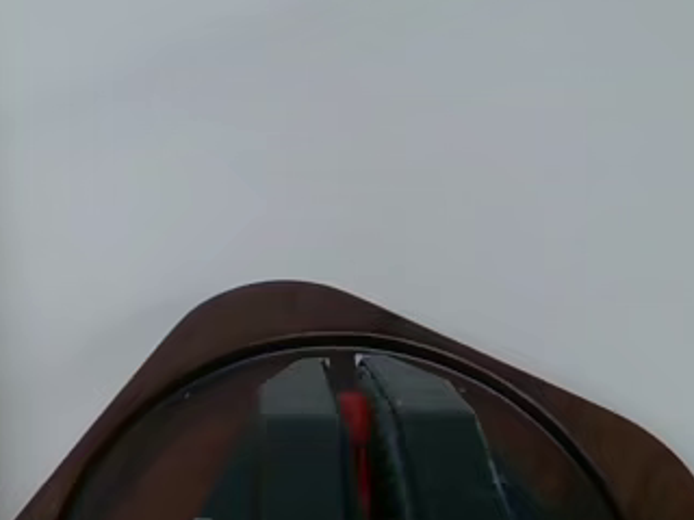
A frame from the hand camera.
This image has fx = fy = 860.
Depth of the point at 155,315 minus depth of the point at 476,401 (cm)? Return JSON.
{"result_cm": 2.5}
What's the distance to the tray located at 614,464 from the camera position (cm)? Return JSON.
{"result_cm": 12.5}
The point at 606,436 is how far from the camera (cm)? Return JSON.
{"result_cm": 12.8}
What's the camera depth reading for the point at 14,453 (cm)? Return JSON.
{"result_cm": 13.8}
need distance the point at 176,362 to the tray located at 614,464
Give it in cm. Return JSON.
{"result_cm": 6.7}
